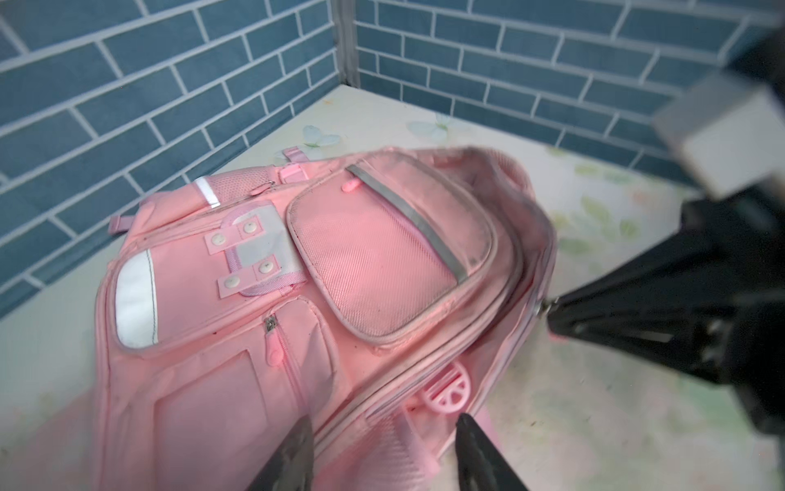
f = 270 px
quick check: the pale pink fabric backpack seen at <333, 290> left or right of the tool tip left
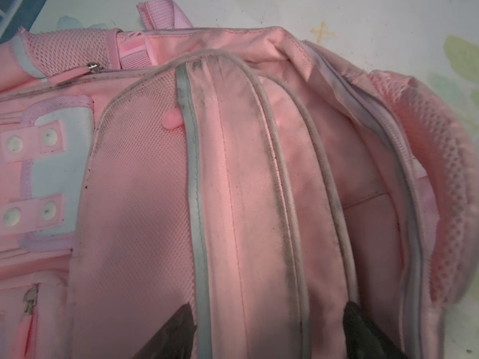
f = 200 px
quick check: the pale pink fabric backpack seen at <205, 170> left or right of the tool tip left
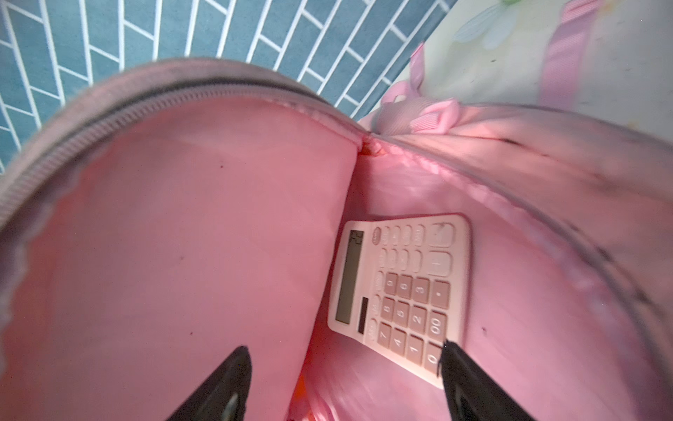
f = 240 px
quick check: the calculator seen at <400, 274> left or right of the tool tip right
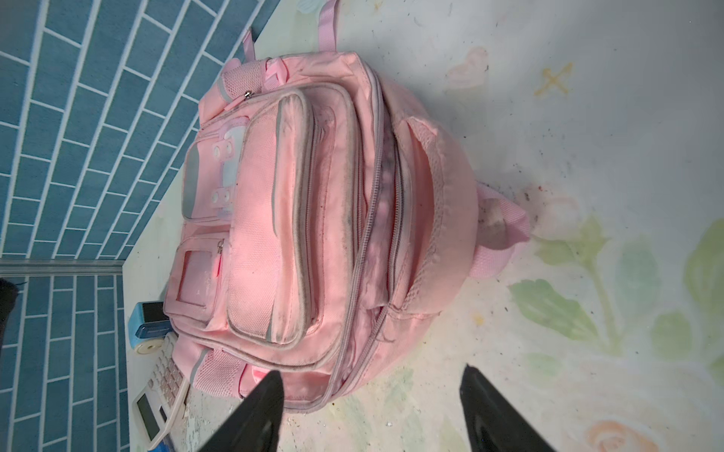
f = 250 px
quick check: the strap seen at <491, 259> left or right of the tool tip right
